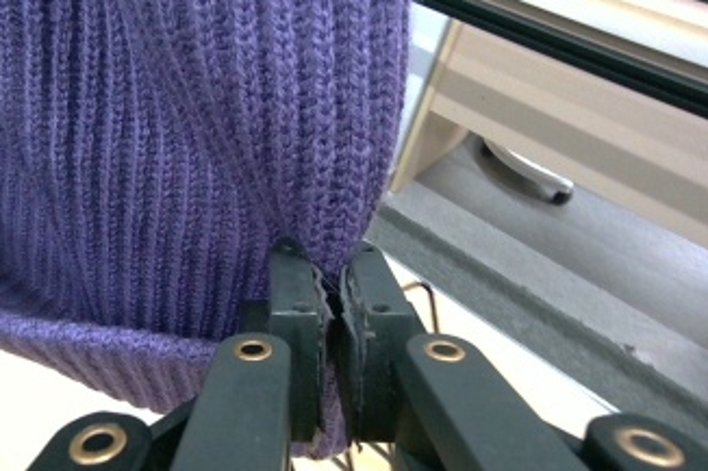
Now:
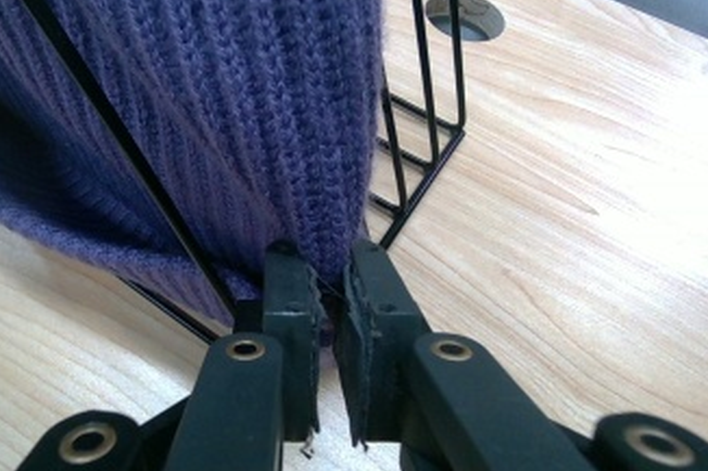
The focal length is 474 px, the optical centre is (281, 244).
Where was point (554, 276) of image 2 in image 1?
out of view
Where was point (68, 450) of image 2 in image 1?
on the gripper
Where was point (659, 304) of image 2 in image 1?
out of view
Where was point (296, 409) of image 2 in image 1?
on the gripper
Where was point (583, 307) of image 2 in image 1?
out of view
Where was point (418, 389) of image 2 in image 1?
on the gripper
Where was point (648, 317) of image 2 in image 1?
out of view
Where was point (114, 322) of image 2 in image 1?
out of view
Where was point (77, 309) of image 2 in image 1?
out of view
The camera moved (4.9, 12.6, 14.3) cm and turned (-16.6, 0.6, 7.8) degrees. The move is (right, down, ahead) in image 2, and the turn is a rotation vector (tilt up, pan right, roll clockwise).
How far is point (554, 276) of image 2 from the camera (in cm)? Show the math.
In image 1: out of view, so can't triangulate
Depth by eye ≈ 20.1 cm
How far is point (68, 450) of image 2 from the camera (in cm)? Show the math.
In image 1: it moves with the camera, so can't triangulate
Depth by eye ≈ 5.4 cm
